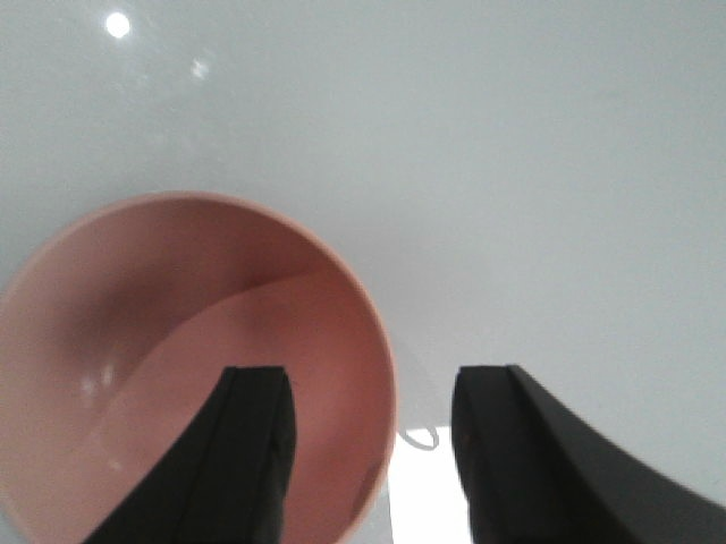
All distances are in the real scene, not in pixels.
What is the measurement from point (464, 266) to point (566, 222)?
5.0 cm

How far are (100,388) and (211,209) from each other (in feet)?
0.301

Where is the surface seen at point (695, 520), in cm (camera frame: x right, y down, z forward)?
(4.0, 3.1, 6.6)

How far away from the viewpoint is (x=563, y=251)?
9.76 inches

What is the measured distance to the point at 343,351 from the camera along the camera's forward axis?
0.206 meters

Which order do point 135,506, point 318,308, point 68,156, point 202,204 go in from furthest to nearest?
point 68,156 → point 318,308 → point 202,204 → point 135,506

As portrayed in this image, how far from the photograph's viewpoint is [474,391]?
0.104m

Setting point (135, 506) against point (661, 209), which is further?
point (661, 209)

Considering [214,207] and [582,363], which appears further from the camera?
[582,363]

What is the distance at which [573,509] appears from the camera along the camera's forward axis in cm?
7.6

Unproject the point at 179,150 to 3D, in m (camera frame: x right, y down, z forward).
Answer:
(-0.078, -0.047, 0.243)

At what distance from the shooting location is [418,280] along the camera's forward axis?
24.4 centimetres

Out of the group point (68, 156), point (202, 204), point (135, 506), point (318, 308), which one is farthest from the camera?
point (68, 156)

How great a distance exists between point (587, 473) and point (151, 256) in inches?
6.29

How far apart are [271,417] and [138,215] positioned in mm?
111

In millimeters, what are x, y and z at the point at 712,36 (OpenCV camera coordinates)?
(162, -102, 257)

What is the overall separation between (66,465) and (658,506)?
213 mm

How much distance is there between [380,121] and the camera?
248 mm

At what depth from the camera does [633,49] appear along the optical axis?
25.5cm

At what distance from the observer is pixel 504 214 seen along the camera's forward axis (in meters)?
0.248

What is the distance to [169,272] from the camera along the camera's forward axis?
0.665 ft

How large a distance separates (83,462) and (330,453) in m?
0.099

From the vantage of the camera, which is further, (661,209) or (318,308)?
(661,209)
